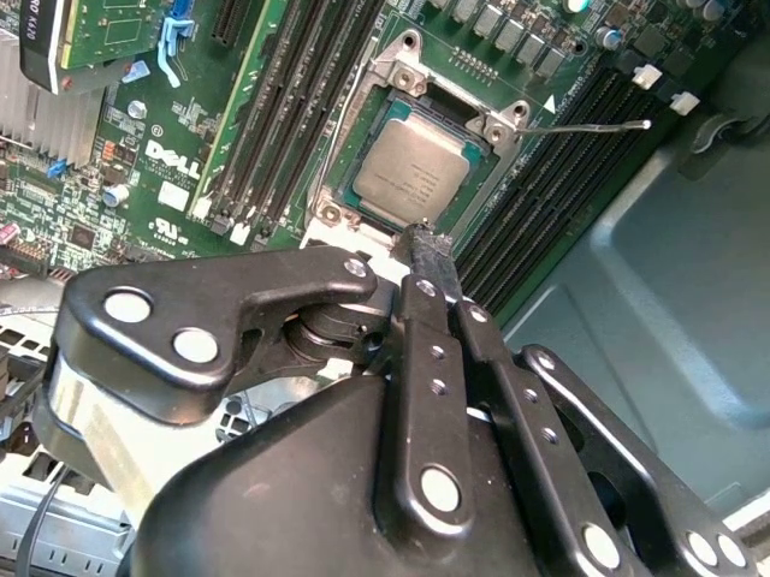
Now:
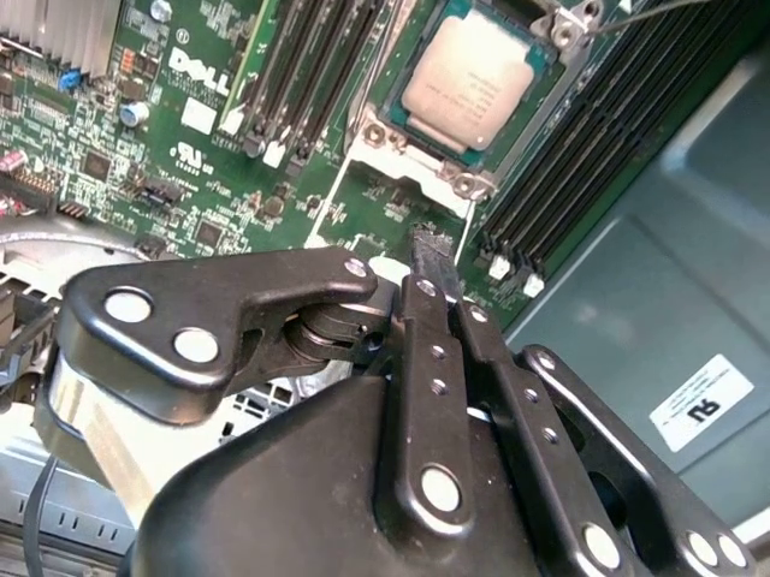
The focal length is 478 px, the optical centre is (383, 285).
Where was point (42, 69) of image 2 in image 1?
[33, 156]
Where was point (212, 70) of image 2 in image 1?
[184, 158]
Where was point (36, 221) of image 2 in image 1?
[29, 284]
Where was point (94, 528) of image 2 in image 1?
[81, 562]
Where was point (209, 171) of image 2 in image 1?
[185, 242]
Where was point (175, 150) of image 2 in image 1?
[153, 224]
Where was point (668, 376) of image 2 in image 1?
hidden
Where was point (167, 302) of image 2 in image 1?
on the gripper
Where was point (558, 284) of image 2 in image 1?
[504, 339]
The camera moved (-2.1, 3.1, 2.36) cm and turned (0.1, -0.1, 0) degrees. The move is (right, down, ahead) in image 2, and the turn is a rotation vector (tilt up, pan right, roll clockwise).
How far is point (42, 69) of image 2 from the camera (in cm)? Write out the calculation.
Same point in image 1: (33, 156)
Lens distortion: small
Corrected for the turn = (33, 156) rotated by (-0.1, 0.1, 0) degrees = (34, 157)
Shift in y = 157 - 69 = 88 px
Pixels from centre = 157 - 285 = -128 px
Depth = (focal length · move down - pixels from centre · move ahead) / shift = (478 · 3.1 - (-128) · 2.36) / 88 = (1481.8 - (-302.08)) / 88 = 1783.88 / 88 = 20.3 cm
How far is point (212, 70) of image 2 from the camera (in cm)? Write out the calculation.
Same point in image 1: (184, 158)
Lens distortion: small
Corrected for the turn = (184, 158) rotated by (-0.1, 0.1, 0) degrees = (185, 159)
Shift in y = 159 - 70 = 89 px
Pixels from centre = 159 - 285 = -126 px
Depth = (focal length · move down - pixels from centre · move ahead) / shift = (478 · 3.1 - (-126) · 2.36) / 89 = (1481.8 - (-297.36)) / 89 = 1779.16 / 89 = 20.0 cm
